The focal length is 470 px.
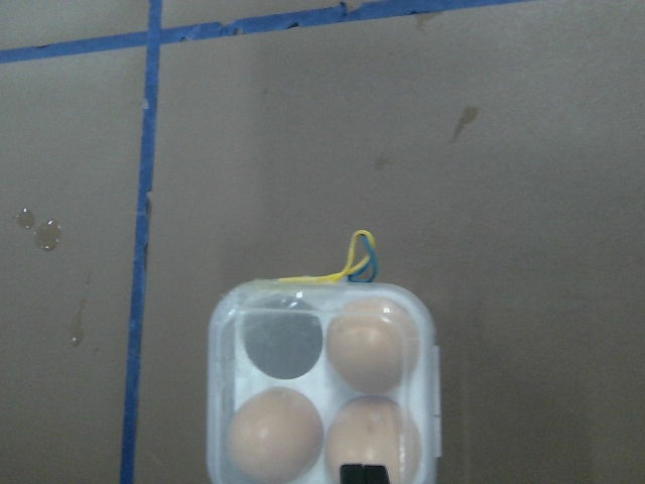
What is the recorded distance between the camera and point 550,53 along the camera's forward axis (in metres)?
0.236

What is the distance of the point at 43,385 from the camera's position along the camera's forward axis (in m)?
0.315

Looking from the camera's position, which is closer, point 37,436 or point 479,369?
point 479,369

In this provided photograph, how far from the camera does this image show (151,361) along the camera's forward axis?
0.292m

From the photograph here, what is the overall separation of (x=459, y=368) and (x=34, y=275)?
28.6 cm

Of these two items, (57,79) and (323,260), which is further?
(57,79)

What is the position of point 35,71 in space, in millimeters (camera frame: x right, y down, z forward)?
(-206, -121, 333)

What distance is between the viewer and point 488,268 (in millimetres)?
239

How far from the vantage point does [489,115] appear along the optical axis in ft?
0.797

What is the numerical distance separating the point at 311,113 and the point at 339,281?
3.89 inches

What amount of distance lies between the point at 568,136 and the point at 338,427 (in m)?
0.181

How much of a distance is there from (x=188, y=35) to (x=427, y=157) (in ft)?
0.566

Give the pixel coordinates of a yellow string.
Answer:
(348,266)

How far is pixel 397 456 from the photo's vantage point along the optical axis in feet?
0.664

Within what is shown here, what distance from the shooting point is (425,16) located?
25.5cm

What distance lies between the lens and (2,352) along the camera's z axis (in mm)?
327

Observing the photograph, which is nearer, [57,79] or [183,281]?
[183,281]

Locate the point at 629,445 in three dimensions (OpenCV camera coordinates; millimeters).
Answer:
(143, 96, 217)
